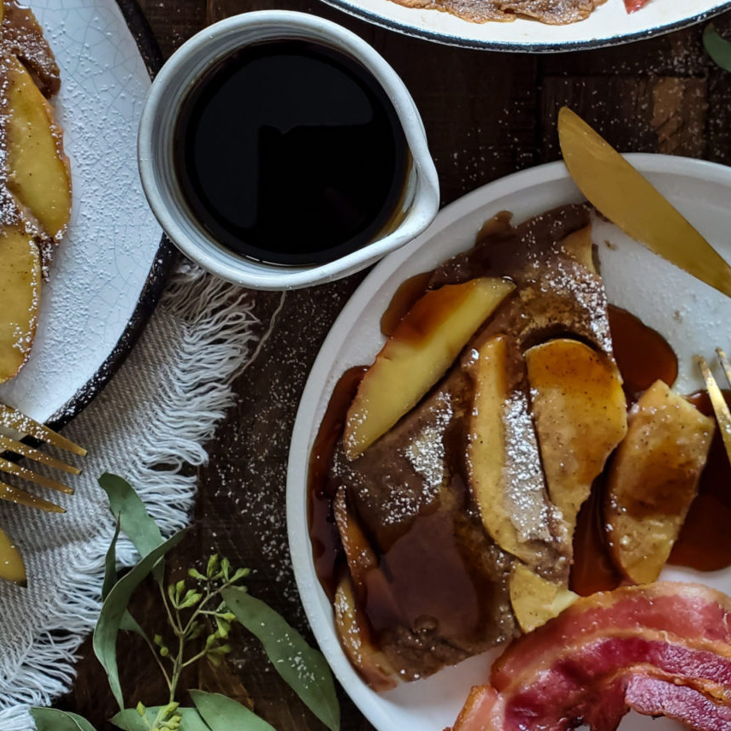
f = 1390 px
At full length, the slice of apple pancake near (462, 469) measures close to 15.2 cm.
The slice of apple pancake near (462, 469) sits 42.0 cm from the camera.
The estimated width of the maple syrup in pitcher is 6.8 cm.
